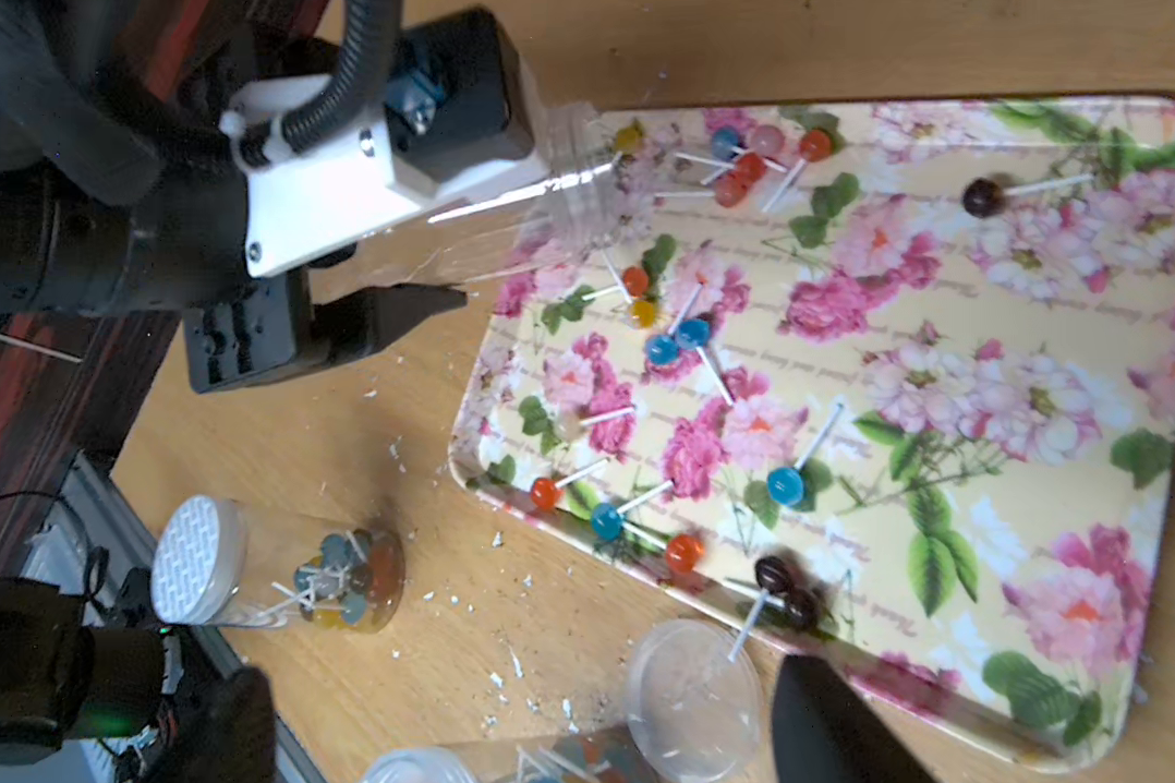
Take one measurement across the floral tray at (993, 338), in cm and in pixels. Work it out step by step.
Real size ≈ 29.2 cm
Edges: (491, 321), (1174, 447)
Size in pixels = √((1174 - 491)² + (447 - 321)²) = 695 px
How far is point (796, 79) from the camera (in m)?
0.365
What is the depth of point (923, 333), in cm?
28.4
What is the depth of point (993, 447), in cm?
25.7
